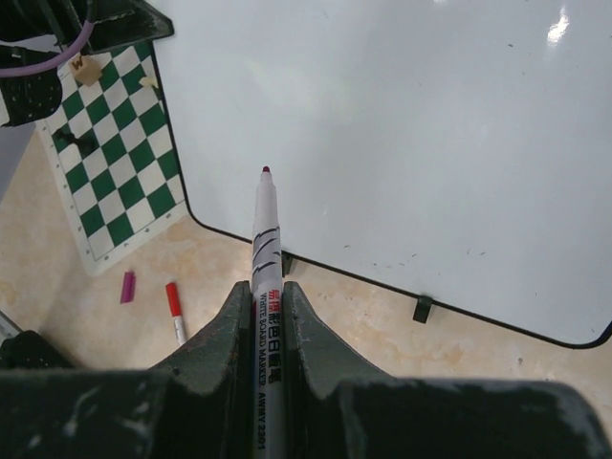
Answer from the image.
Q1. Looking at this photo, what's the depth of the spot at pixel [62, 217], in metres? Answer in a sentence.
A1. The camera is separated from the spot at pixel [62, 217] by 0.580m.

Q2. Say how much deeper the spot at pixel [132, 173] sits than the spot at pixel [224, 330]. Use metres. Answer in a sentence.
A2. The offset in depth of the spot at pixel [132, 173] relative to the spot at pixel [224, 330] is 0.458m.

Q3. I need the actual distance from the spot at pixel [381, 268] to the spot at pixel [360, 105], not the on-screen one. Use metres. Answer in a sentence.
A3. Going straight from the spot at pixel [381, 268] to the spot at pixel [360, 105] covers 0.159m.

Q4. Which is more close to camera, the spot at pixel [437, 309] or the spot at pixel [555, 110]? Answer in a sentence.
A4. From the camera's viewpoint, the closer of the spot at pixel [437, 309] and the spot at pixel [555, 110] is the spot at pixel [555, 110].

Q5. Distance from the spot at pixel [555, 110] to the spot at pixel [437, 309], in metres? Answer in a sentence.
A5. The real-world distance between the spot at pixel [437, 309] and the spot at pixel [555, 110] is approximately 0.222m.

Q6. Judge whether the spot at pixel [360, 105] lies more than 0.5m away from the camera. Return a boolean.
A6. False

